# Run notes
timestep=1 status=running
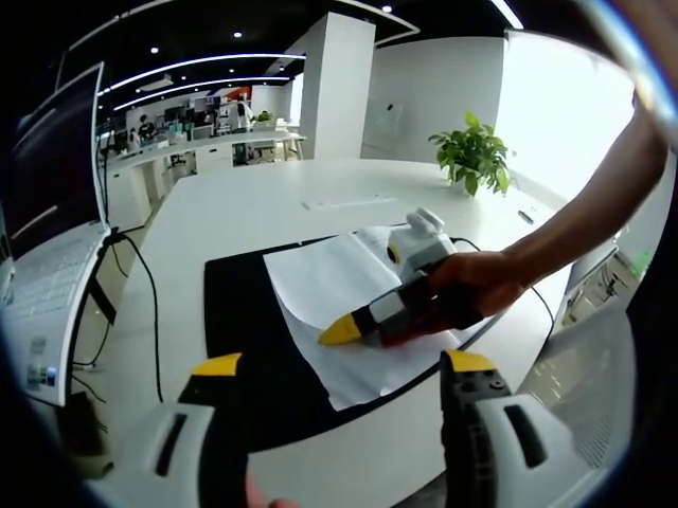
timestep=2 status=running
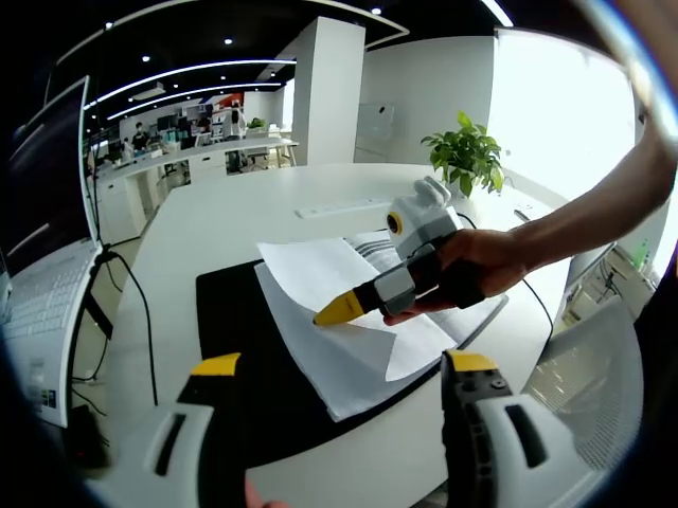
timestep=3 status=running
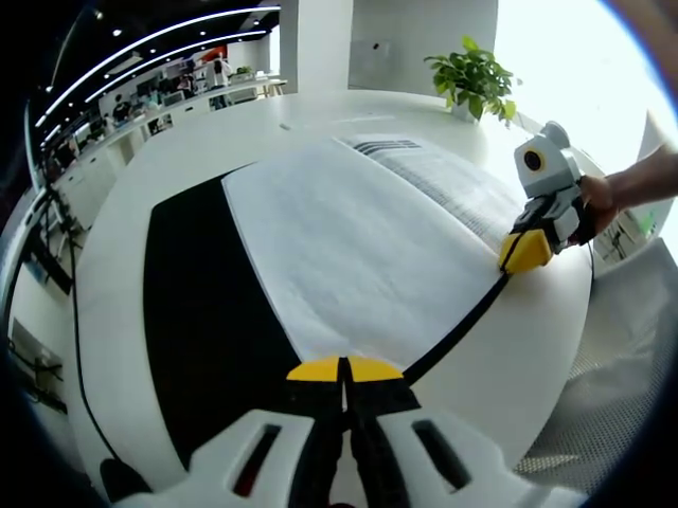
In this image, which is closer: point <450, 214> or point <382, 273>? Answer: point <382, 273>
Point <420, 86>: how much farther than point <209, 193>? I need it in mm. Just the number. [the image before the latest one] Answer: 1553
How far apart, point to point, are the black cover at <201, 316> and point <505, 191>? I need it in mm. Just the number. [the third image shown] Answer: 392
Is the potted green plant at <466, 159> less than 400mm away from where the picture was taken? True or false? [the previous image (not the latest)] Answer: False
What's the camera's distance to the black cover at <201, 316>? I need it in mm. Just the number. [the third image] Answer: 132
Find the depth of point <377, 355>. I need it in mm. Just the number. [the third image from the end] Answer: 239
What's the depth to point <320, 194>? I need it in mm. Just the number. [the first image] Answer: 655
